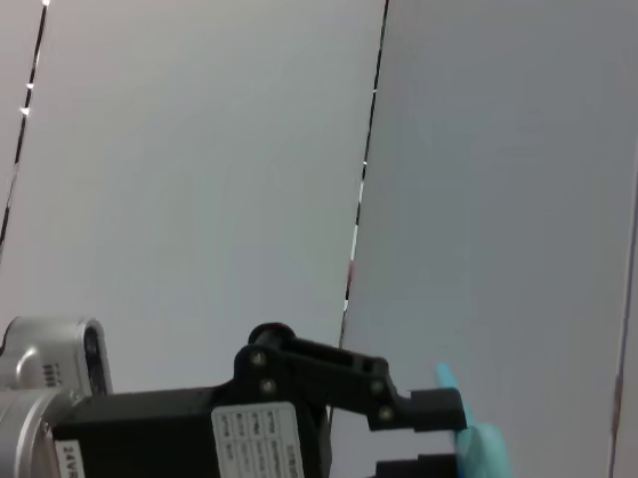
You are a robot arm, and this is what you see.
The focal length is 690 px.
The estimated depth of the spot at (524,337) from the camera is 62 cm.
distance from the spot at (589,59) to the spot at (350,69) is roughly 34 cm
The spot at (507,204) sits 67 cm from the camera.
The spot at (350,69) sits 89 cm from the camera.
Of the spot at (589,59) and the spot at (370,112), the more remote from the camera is the spot at (370,112).
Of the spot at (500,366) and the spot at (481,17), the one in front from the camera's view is the spot at (500,366).
